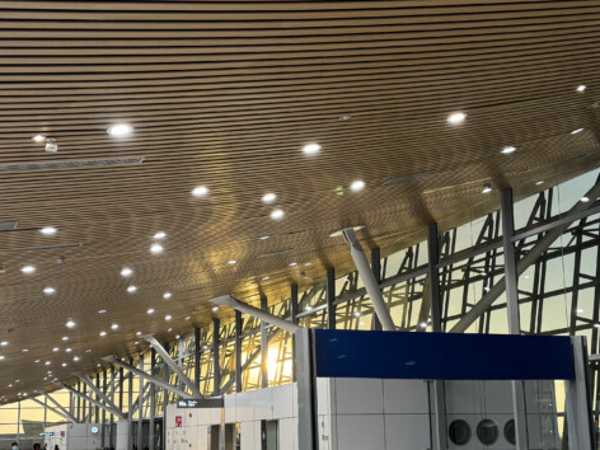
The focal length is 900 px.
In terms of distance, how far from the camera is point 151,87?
7.44m

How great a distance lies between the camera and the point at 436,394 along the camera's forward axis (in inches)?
710

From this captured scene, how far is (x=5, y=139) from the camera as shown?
8483 millimetres

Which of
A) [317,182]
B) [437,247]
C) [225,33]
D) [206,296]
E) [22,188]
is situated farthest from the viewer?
[206,296]

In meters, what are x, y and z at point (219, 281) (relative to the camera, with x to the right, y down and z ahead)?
(-1.98, 1.40, 21.94)

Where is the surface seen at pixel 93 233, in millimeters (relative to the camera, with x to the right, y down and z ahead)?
(-3129, 133, 13609)

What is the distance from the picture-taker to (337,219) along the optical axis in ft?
51.0

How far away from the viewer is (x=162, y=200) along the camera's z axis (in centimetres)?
1187

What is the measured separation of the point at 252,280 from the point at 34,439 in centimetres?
6034

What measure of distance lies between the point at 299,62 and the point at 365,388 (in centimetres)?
1196

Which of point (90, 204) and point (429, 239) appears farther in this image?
point (429, 239)

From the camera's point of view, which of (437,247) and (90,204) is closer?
(90,204)

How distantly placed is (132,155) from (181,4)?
3783mm

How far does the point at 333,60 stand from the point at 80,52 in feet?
6.55

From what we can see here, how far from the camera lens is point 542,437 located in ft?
50.9

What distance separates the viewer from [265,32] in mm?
6512

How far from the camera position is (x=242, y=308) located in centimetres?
2215

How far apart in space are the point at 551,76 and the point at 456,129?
168 centimetres

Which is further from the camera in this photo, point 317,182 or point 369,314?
point 369,314

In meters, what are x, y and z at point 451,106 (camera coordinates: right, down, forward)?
(1.56, -1.21, 9.25)

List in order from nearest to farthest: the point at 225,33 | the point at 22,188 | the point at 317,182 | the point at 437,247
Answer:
the point at 225,33
the point at 22,188
the point at 317,182
the point at 437,247

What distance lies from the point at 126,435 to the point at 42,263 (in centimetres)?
3551

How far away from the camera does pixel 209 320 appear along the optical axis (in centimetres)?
3245
